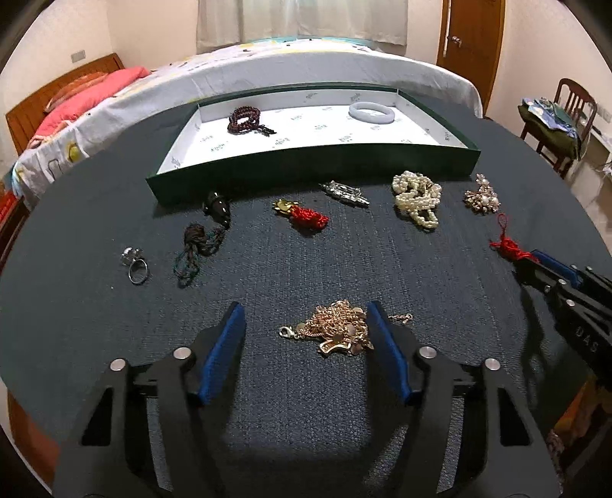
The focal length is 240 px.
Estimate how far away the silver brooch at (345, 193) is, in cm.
19.8
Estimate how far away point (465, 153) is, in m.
0.186
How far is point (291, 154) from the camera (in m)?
0.172
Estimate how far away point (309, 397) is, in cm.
10.0
